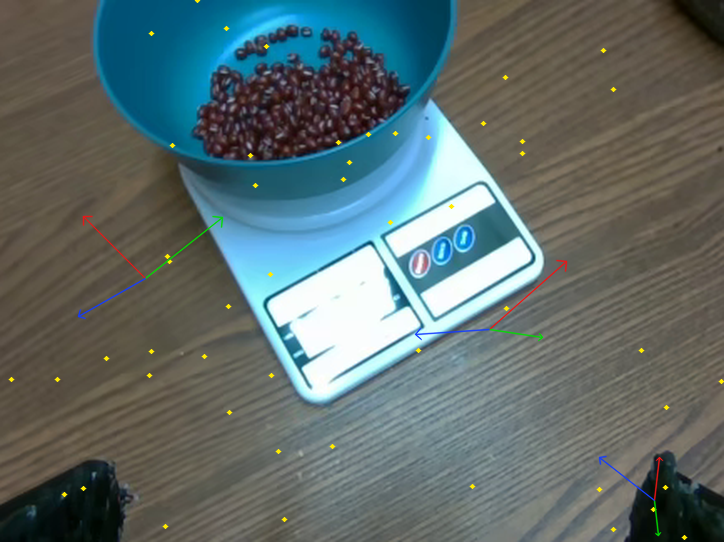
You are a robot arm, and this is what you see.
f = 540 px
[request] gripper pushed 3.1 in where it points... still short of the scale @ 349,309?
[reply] Yep
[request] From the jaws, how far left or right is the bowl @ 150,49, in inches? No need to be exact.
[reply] left: 5
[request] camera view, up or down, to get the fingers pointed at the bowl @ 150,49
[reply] up
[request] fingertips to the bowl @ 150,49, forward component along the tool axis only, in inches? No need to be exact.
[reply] 9
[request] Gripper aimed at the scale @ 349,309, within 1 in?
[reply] Nope
